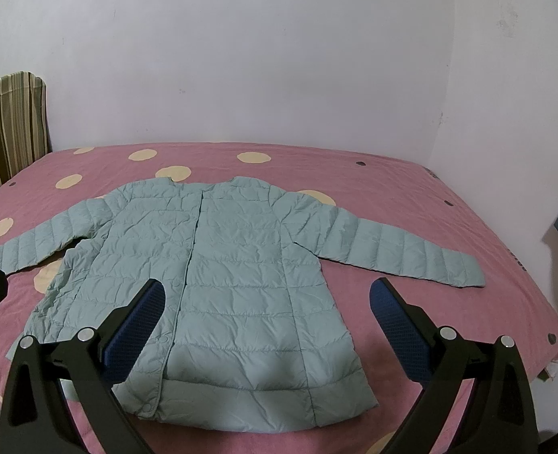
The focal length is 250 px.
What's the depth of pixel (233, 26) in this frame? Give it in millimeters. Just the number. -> 648
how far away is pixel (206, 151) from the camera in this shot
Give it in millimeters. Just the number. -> 796
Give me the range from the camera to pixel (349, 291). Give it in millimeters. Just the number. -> 378
